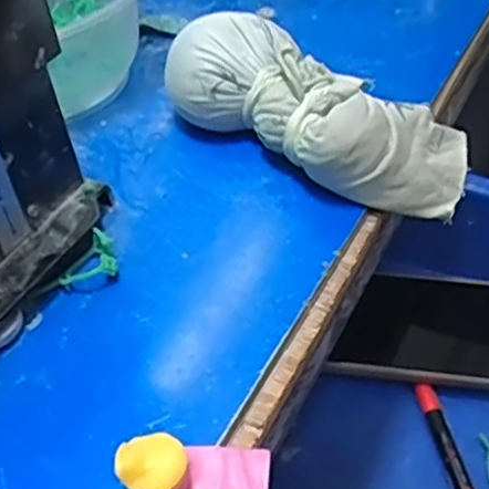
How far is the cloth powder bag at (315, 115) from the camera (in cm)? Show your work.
Opposite edges: (172, 43), (463, 186)
True size ≈ 14.6 cm
Size in pixels = √((463 - 172)² + (186 - 43)²) = 324 px
Focal length ≈ 720 px
Distance from the camera = focal length · true size / size in pixels = 720 · 14.6 / 324 = 32.4 cm
